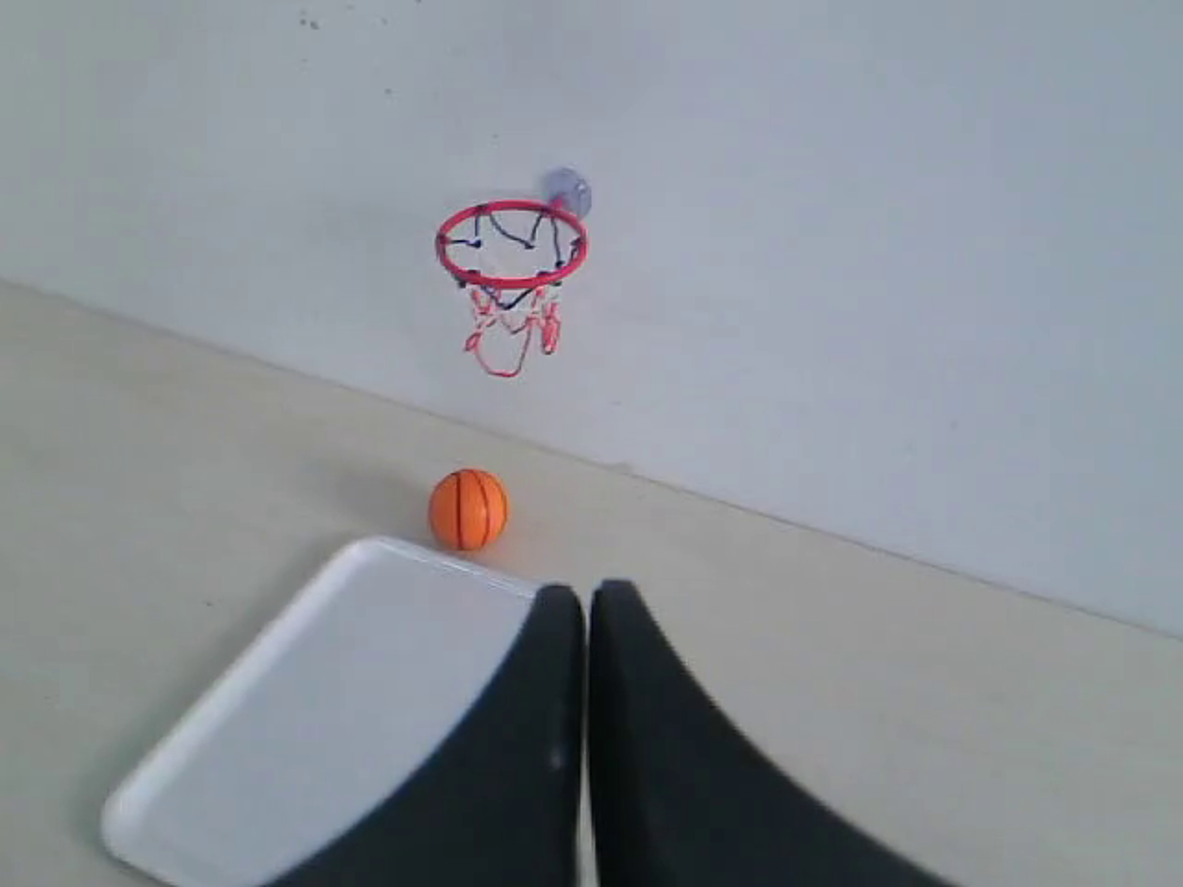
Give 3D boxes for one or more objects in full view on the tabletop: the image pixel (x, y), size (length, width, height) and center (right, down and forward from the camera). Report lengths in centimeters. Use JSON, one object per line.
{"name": "orange mini basketball", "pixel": [468, 509], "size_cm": [5.4, 3.5, 5.4], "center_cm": [-9.0, 5.6, 67.5]}

